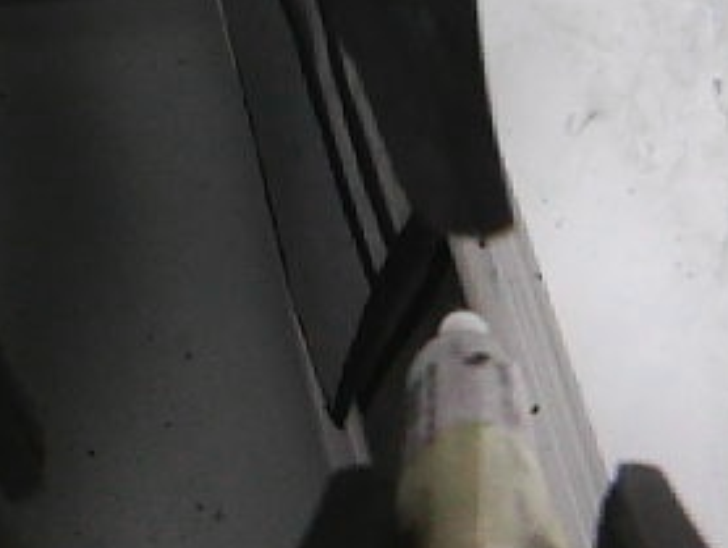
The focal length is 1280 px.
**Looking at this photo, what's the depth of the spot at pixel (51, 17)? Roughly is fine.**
131 cm.

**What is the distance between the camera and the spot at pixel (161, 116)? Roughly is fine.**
128 cm.

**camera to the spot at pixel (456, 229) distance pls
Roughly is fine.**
16 cm.

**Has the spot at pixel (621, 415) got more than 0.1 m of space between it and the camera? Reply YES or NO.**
YES.

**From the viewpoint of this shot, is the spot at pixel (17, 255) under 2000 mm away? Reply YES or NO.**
YES.

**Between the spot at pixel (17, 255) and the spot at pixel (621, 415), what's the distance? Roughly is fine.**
103 cm.

